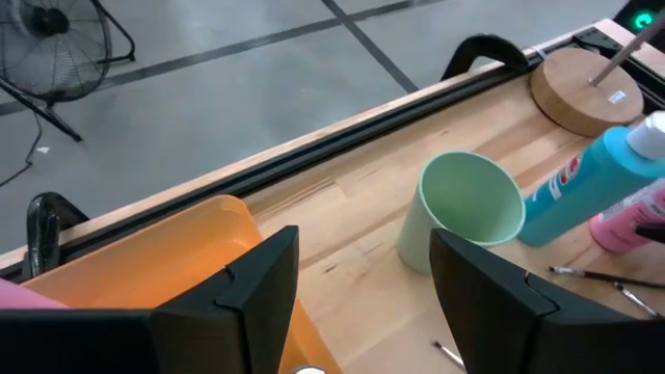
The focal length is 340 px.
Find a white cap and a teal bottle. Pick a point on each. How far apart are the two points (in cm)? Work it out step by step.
White cap: pixel (645, 138), depth ≈ 23.7 cm
Teal bottle: pixel (619, 164), depth ≈ 24.8 cm
Gap in the image plane ≈ 2.0 cm
Depth gap = 24.8 - 23.7 = 1.1 cm
Straight-line distance = √(gap in the image plane² + depth gap²) = √(2.0² + 1.1²) = 2.3 cm
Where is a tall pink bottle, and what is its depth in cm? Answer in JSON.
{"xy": [638, 209], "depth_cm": 33.7}
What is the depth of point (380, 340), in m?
0.29
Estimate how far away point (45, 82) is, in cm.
120.4
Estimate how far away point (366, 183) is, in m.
0.37
